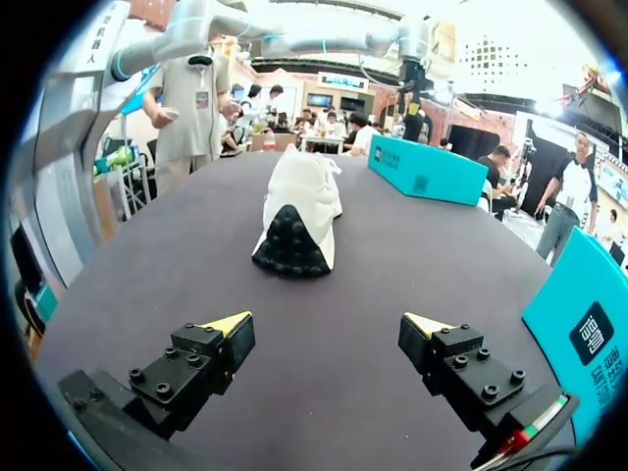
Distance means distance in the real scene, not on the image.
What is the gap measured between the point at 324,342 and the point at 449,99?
6.88 m

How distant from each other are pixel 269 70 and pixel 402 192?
700.6cm

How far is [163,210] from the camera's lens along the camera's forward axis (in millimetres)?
317

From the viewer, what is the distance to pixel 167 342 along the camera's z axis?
11.9cm

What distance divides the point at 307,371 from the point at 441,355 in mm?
103

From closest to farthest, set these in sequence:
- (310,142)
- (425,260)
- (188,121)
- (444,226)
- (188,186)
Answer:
(425,260) → (444,226) → (188,186) → (188,121) → (310,142)

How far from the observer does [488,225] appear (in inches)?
16.95

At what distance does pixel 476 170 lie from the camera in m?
0.48

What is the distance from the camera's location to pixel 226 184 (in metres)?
0.46

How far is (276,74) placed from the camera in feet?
15.64

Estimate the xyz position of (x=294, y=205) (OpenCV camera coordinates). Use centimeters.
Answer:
(-2.9, -3.1, 17.8)

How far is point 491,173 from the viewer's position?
1607mm

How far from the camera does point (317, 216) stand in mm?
187

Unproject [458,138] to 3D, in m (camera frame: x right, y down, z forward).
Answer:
(3.710, -2.916, 4.487)

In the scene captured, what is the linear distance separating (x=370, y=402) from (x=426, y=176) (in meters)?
0.52

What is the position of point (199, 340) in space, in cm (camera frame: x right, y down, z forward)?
(-5.0, 3.9, 6.2)

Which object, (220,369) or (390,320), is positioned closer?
(220,369)

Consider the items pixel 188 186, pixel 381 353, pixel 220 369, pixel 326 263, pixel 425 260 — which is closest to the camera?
pixel 220 369

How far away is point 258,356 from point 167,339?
0.09 m

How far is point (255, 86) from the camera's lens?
93.75 inches

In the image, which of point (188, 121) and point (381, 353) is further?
point (188, 121)

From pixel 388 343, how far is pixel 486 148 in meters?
5.75
